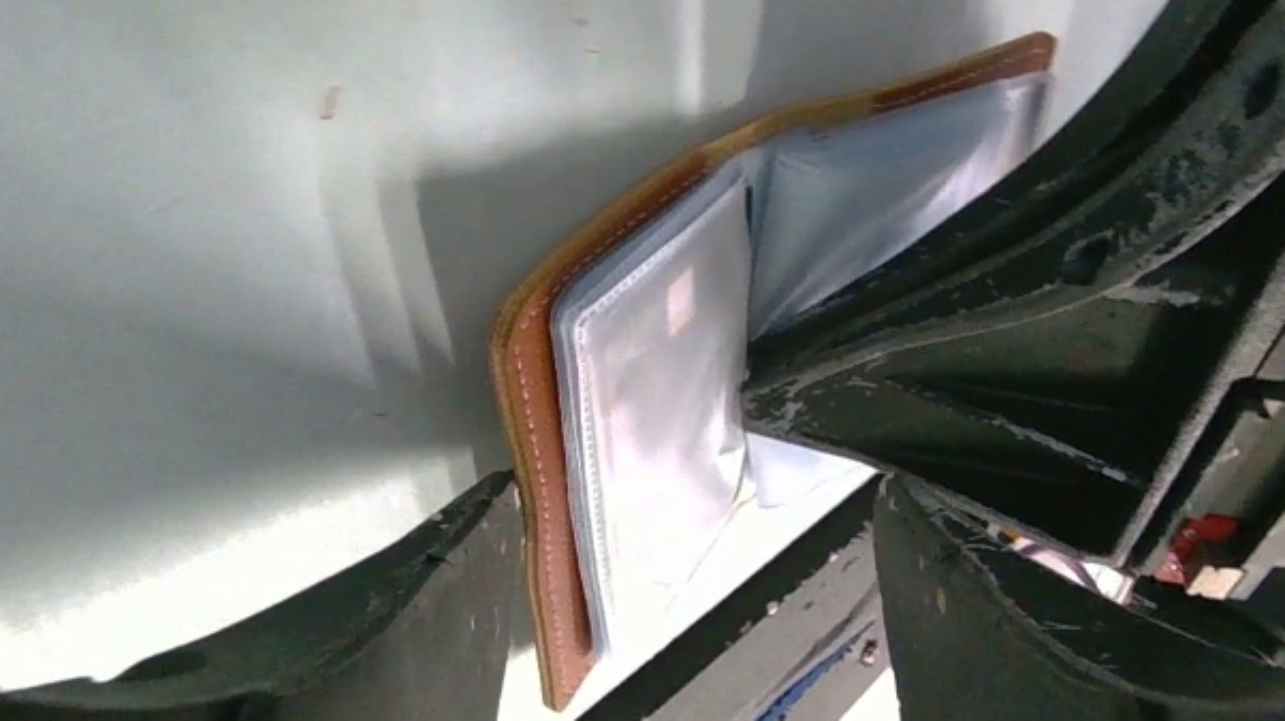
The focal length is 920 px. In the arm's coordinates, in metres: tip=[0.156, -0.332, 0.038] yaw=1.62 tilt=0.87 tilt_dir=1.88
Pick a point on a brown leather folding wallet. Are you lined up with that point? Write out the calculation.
Brown leather folding wallet: at (526, 376)
Spot straight below the gripper: (616, 442)
Offset right in the image ~ -0.013 m
Offset up in the image ~ 0.020 m
Image right, in the arm's axes = (cos(yaw), sin(yaw)) = (cos(1.62), sin(1.62)) = (-0.049, 0.999)
Image up, in the arm's axes = (-sin(yaw), cos(yaw)) = (-0.999, -0.049)
Move = offset right * image right + offset up * image up = -0.013 * (-0.049, 0.999) + 0.020 * (-0.999, -0.049) = (-0.019, -0.014) m
New position = tip + move = (0.156, -0.332) + (-0.019, -0.014) = (0.137, -0.346) m
Distance to move = sqrt((-0.019)**2 + (-0.014)**2) = 0.024 m
Lined up (within 0.02 m)? 0.024 >= 0.02, so no
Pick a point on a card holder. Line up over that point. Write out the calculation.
Card holder: at (814, 244)
Spot straight below the gripper: (616, 442)
Offset right in the image ~ 0.058 m
Offset up in the image ~ 0.013 m
Image right, in the arm's axes = (cos(yaw), sin(yaw)) = (cos(1.62), sin(1.62)) = (-0.049, 0.999)
Image up, in the arm's axes = (-sin(yaw), cos(yaw)) = (-0.999, -0.049)
Move = offset right * image right + offset up * image up = 0.058 * (-0.049, 0.999) + 0.013 * (-0.999, -0.049) = (-0.016, 0.057) m
New position = tip + move = (0.156, -0.332) + (-0.016, 0.057) = (0.140, -0.275) m
Distance to move = sqrt((-0.016)**2 + 0.057**2) = 0.059 m
Lined up before the move (within 0.02 m)? 0.059 >= 0.02, so no
